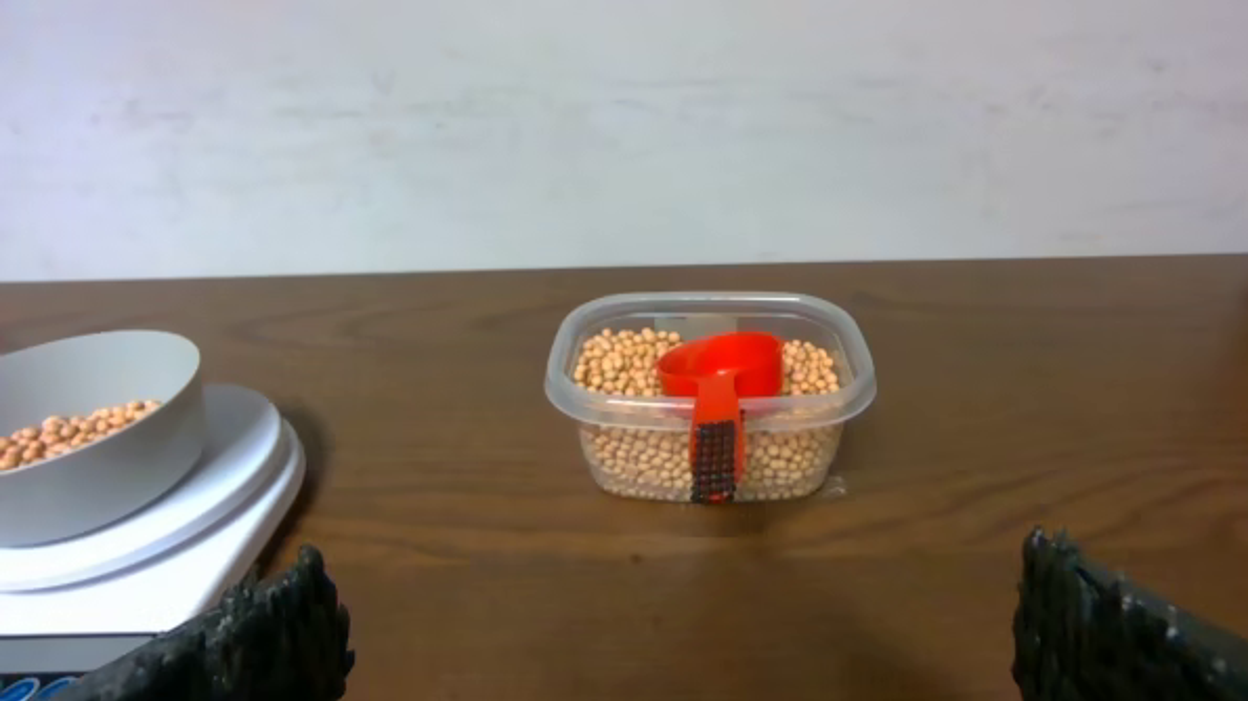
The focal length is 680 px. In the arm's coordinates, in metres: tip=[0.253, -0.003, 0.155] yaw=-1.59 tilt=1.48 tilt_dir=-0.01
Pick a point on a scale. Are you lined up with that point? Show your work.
Scale: at (99, 588)
Going straight down, the gripper lands: below the picture
Error right in the picture ≈ -0.242 m
Error up in the picture ≈ 0.132 m
Picture right, in the arm's axes = (cos(yaw), sin(yaw)) = (cos(-1.59), sin(-1.59)) = (-0.019, -1.000)
Picture up, in the arm's axes = (-sin(yaw), cos(yaw)) = (1.000, -0.019)
Move = error right × picture right + error up × picture up = -0.242 × (-0.019, -1.000) + 0.132 × (1.000, -0.019) = (0.137, 0.239) m
Target = tip + move = (0.253, -0.003) + (0.137, 0.239) = (0.390, 0.236) m
Length of the move = √(0.137² + 0.239²) = 0.275 m
Lined up (within 0.02 m)? 0.275 ≥ 0.02, so no
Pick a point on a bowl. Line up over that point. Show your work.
Bowl: at (68, 494)
Going straight down, the gripper lands: below the picture
Error right in the picture ≈ -0.241 m
Error up in the picture ≈ 0.140 m
Picture right, in the arm's axes = (cos(yaw), sin(yaw)) = (cos(-1.59), sin(-1.59)) = (-0.019, -1.000)
Picture up, in the arm's axes = (-sin(yaw), cos(yaw)) = (1.000, -0.019)
Move = error right × picture right + error up × picture up = -0.241 × (-0.019, -1.000) + 0.140 × (1.000, -0.019) = (0.145, 0.238) m
Target = tip + move = (0.253, -0.003) + (0.145, 0.238) = (0.398, 0.235) m
Length of the move = √(0.145² + 0.238²) = 0.279 m
Lined up to begin with (within 0.02 m)? 0.279 ≥ 0.02, so no
